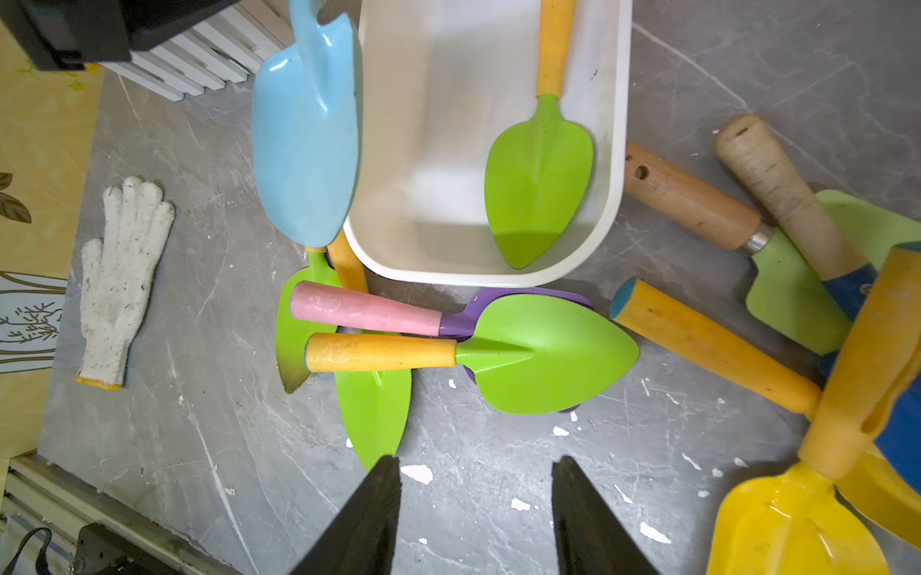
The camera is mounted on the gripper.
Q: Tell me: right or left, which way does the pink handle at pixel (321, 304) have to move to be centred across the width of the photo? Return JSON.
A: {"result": "right"}
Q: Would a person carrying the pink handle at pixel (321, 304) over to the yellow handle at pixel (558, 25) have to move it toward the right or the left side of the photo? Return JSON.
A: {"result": "right"}
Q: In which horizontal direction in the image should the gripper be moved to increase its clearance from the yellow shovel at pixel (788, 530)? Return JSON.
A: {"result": "left"}
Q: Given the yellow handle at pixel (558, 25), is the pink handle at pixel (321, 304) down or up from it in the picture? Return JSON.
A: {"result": "down"}
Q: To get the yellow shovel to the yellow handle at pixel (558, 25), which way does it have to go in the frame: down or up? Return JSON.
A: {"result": "up"}
